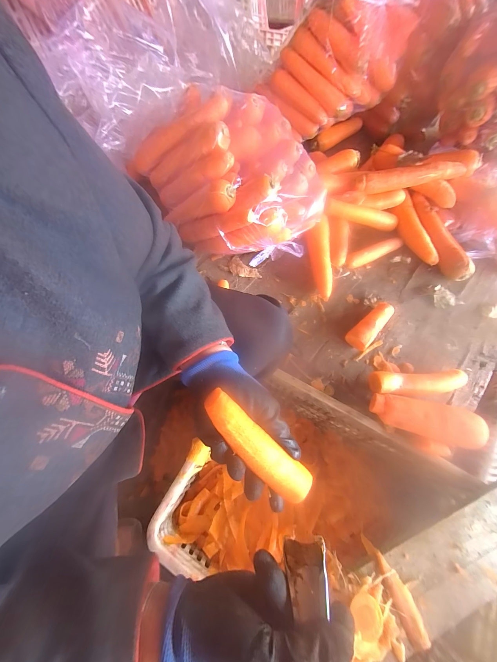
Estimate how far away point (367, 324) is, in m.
0.485
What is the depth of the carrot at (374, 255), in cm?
58.7
